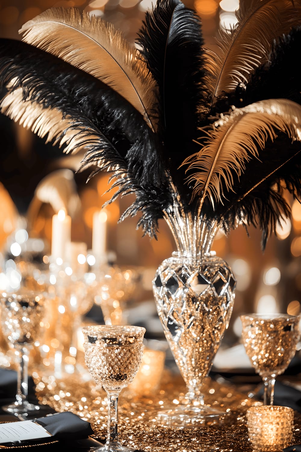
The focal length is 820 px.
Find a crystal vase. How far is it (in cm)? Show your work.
Location: (194, 312)
Edge pixels: (192, 215), (192, 426)
Size in the image = 426 - 215 = 211 px
Real size ≈ 29.8 cm
Distance from the camera = focal length * real size / size in the image = 820 * 29.8 / 211 = 115.8 cm
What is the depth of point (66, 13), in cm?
116.4
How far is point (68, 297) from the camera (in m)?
1.55
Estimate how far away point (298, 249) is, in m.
1.85
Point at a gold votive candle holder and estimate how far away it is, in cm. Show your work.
Location: (148, 373)
Edge pixels: (138, 395), (159, 349)
Size in the image = sqrt((159 - 138)^2 + (395 - 349)^2) = 51 px
Real size ≈ 7.8 cm
Distance from the camera = focal length * real size / size in the image = 820 * 7.8 / 51 = 125.4 cm
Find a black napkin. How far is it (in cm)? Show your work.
Location: (65, 425)
Edge pixels: (34, 419), (93, 431)
Size in the image = sqrt((93 - 34)^2 + (431 - 419)^2) = 60 px
Real size ≈ 7.5 cm
Distance from the camera = focal length * real size / size in the image = 820 * 7.5 / 60 = 102.5 cm
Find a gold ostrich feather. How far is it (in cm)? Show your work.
Location: (94, 54)
Edge pixels: (39, 14), (153, 93)
Size in the image = sqrt((153 - 39)^2 + (93 - 14)^2) = 139 px
Real size ≈ 19.6 cm
Distance from the camera = focal length * real size / size in the image = 820 * 19.6 / 139 = 115.6 cm
